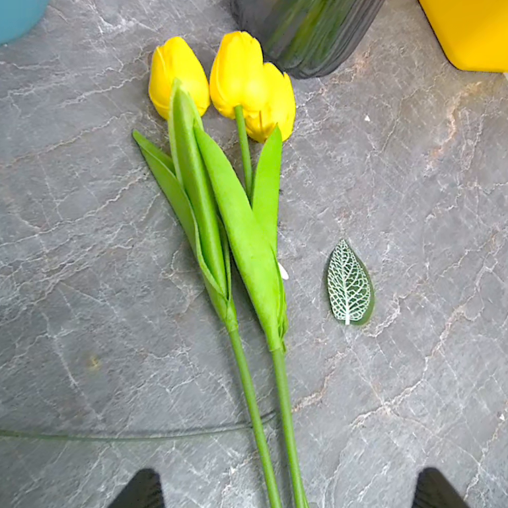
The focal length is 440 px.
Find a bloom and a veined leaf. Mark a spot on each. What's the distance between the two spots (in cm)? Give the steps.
Bloom: at (274, 115), depth ~ 26.5 cm
Veined leaf: at (349, 285), depth ~ 28.3 cm
Offset in the image plane ~ 10.8 cm
Depth offset = 28.3 - 26.5 = 1.8 cm
Total distance = sqrt(offset in the image plane**2 + depth offset**2) = sqrt(10.8**2 + 1.8**2) = 10.9 cm
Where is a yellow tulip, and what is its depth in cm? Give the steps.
Location: (177, 62)
Edges: (150, 79), (205, 74)
Apparent size = sqrt((205 - 150)**2 + (79 - 74)**2) = 55 px
Physical size ~ 2.9 cm
Distance = focal length * physical size / apparent size = 440 * 2.9 / 55 = 23.2 cm
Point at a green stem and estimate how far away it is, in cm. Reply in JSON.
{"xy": [234, 335], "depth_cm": 22.1}
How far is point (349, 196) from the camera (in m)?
0.316
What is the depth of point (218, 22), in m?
0.311
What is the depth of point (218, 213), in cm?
22.8
